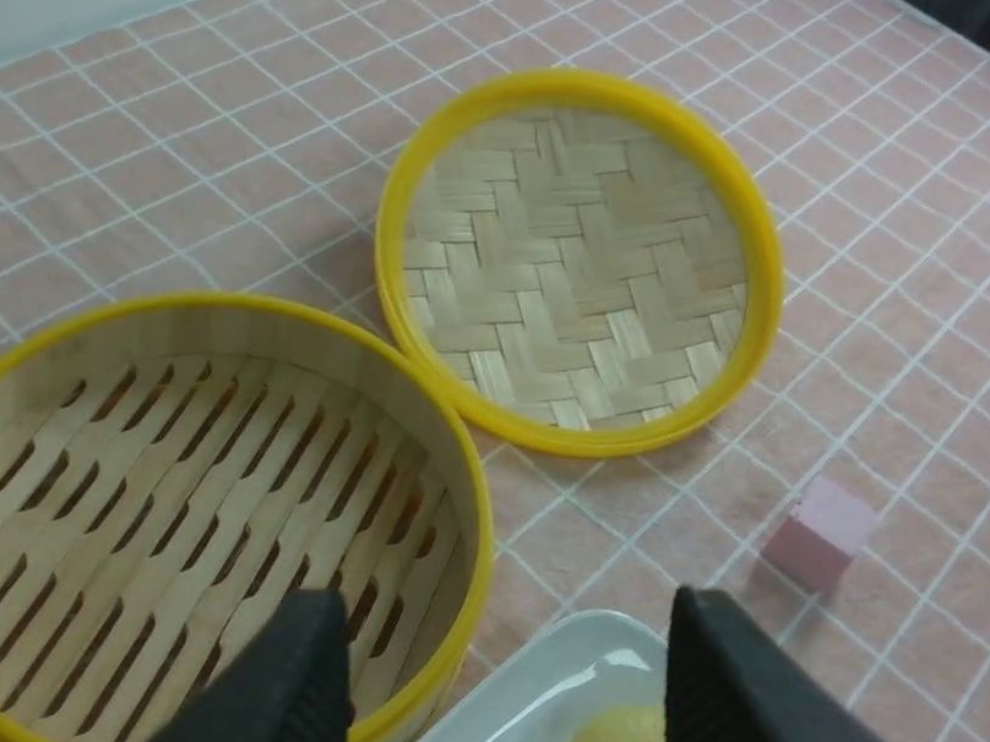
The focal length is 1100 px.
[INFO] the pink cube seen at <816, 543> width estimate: 34 millimeters
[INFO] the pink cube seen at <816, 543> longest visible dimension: 49 millimeters
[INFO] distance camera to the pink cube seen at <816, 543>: 524 millimeters
